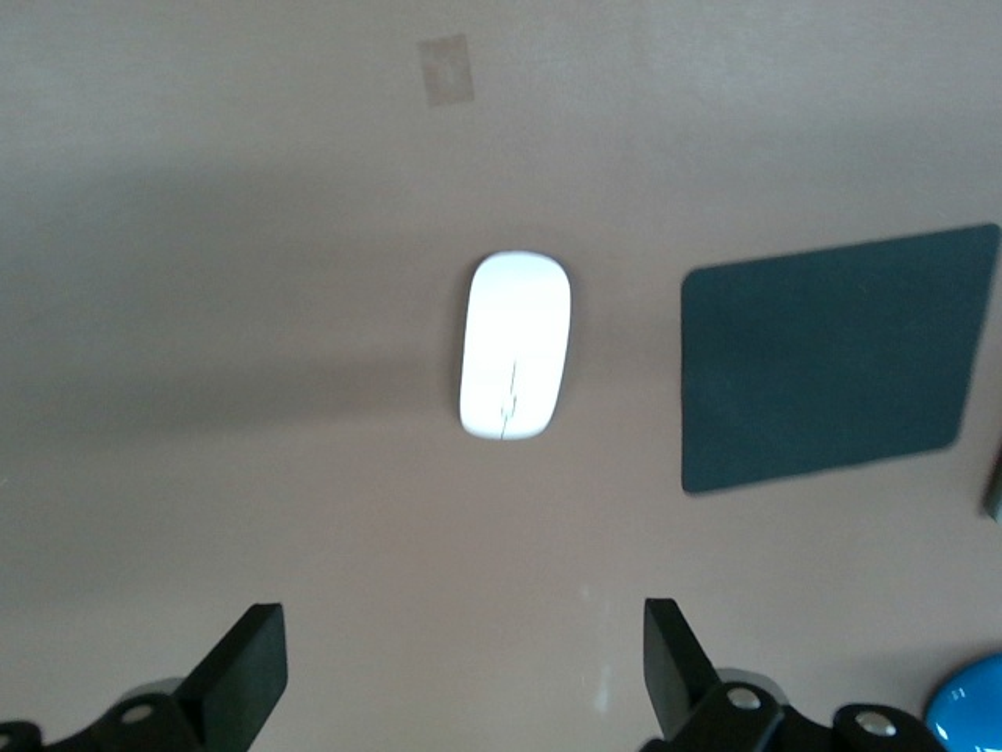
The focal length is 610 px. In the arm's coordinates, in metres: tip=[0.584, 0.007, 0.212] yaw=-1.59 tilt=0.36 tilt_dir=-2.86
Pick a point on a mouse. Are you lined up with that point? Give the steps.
Mouse: pixel (520, 289)
Where the gripper would land: (446, 339)
Offset right in the picture ≈ 0.042 m
Offset up in the picture ≈ 0.032 m
Picture right, in the arm's axes = (cos(yaw), sin(yaw)) = (cos(-1.59), sin(-1.59)) = (-0.019, -1.000)
Picture up, in the arm's axes = (-sin(yaw), cos(yaw)) = (1.000, -0.019)
Move = offset right × picture right + offset up × picture up = 0.042 × (-0.019, -1.000) + 0.032 × (1.000, -0.019) = (0.031, -0.043) m
Target = tip + move = (0.584, 0.007) + (0.031, -0.043) = (0.615, -0.036) m
Length of the move = √(0.031² + (-0.043)²) = 0.053 m
Lined up (within 0.02 m)? 0.053 ≥ 0.02, so no
